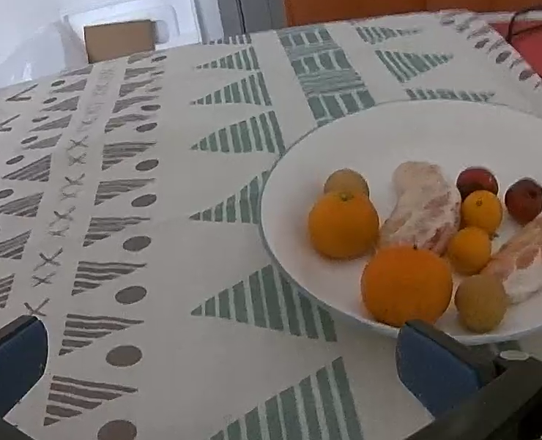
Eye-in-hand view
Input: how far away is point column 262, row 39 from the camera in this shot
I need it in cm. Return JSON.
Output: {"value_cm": 60.3}
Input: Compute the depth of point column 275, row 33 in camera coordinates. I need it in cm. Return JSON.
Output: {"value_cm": 61.5}
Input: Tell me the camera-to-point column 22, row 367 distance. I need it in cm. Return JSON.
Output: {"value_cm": 11.1}
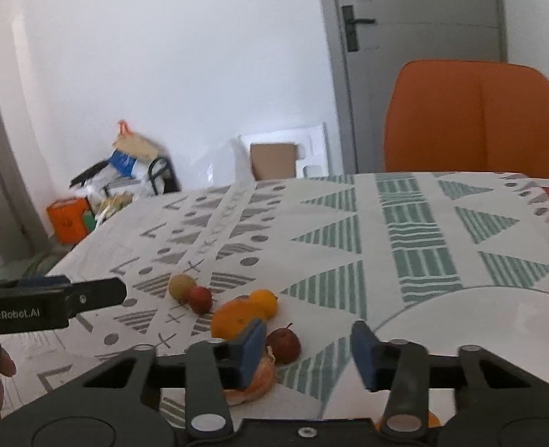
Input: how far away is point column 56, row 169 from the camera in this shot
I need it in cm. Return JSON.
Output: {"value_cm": 218.6}
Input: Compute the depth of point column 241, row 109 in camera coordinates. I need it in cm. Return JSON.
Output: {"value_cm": 169.8}
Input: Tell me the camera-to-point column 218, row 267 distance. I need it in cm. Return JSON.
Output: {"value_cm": 33.6}
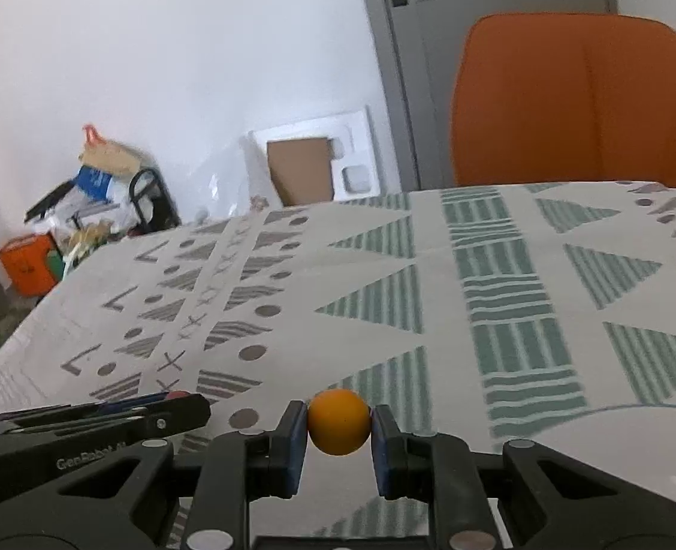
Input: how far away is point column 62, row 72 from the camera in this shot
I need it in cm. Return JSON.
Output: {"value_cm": 157.2}
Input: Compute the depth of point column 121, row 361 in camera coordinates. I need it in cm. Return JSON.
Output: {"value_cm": 31.6}
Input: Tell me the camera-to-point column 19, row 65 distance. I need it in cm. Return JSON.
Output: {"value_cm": 154.5}
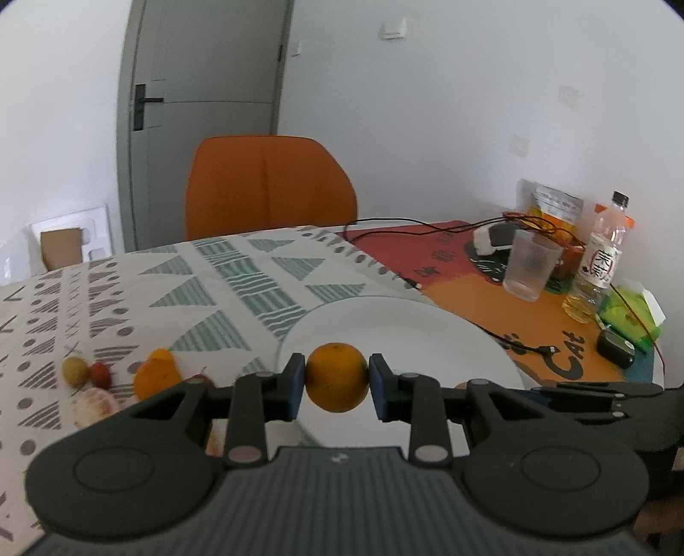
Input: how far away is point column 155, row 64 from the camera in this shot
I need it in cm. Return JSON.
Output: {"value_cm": 106.0}
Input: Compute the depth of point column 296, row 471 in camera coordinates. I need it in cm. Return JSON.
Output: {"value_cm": 5.4}
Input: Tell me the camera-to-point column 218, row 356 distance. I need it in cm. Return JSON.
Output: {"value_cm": 26.9}
